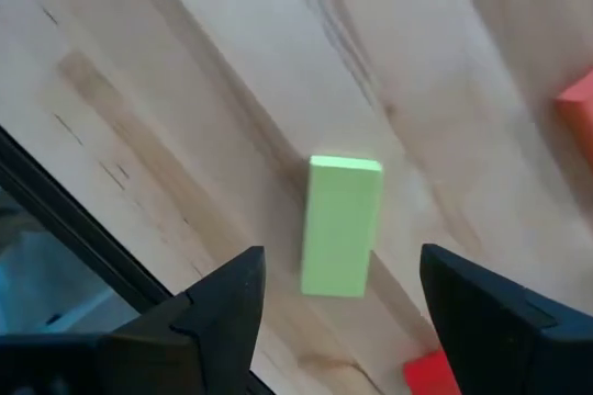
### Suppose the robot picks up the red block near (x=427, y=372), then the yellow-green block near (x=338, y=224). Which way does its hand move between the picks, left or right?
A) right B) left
B)

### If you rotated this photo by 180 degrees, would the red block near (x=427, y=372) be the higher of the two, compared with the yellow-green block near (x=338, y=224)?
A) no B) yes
B)

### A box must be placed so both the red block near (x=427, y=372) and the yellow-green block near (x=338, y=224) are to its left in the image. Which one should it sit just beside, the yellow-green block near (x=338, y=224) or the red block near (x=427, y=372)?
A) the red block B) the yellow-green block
A)

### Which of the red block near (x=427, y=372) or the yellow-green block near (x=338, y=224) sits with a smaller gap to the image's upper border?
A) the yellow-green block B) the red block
A)

